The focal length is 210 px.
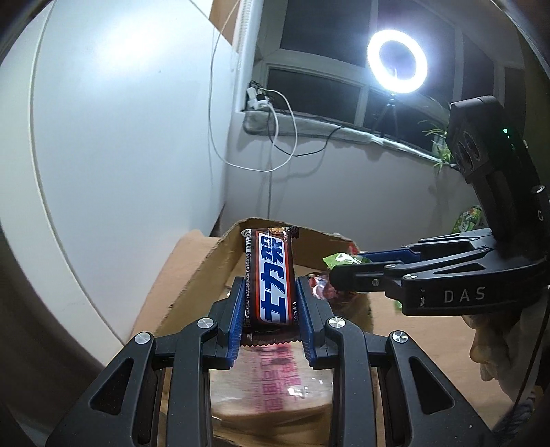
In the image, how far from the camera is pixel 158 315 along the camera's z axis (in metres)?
0.212

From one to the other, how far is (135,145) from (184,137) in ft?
0.453

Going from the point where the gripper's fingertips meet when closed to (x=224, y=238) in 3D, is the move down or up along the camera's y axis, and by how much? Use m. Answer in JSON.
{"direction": "up", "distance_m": 0.023}

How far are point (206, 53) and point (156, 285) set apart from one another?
39.7 cm

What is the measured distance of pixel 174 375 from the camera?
0.049 meters

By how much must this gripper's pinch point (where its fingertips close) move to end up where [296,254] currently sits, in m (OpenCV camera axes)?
(0.038, 0.003, 0.174)

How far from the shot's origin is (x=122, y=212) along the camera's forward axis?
174 millimetres

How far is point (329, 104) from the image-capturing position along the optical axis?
3.988 feet

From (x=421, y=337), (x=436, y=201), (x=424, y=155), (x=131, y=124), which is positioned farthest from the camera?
(x=436, y=201)

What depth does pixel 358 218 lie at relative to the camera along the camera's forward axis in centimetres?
77.1

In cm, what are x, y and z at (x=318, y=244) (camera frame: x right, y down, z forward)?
(6.6, 2.3, 29.0)

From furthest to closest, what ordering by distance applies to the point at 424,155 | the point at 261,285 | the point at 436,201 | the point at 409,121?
the point at 409,121 > the point at 436,201 > the point at 424,155 > the point at 261,285

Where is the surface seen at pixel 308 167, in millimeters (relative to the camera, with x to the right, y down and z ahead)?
(127, -204, 684)

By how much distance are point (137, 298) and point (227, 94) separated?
523 millimetres

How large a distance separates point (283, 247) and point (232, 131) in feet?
1.982

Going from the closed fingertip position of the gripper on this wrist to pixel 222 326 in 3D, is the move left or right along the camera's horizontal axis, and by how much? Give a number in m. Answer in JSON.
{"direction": "left", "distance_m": 0.019}

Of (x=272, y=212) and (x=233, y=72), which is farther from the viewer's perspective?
(x=272, y=212)

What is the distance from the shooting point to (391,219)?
2.525ft

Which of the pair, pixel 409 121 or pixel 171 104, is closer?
pixel 171 104

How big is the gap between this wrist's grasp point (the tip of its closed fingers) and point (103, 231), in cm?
15.2

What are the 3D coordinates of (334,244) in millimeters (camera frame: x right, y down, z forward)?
(88, 22, 282)

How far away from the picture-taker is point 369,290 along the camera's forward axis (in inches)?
4.51

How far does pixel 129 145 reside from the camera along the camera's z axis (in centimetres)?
16.4

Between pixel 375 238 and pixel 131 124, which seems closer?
pixel 131 124

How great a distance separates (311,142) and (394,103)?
398 mm

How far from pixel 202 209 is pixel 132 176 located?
294 millimetres

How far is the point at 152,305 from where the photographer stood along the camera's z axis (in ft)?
0.730
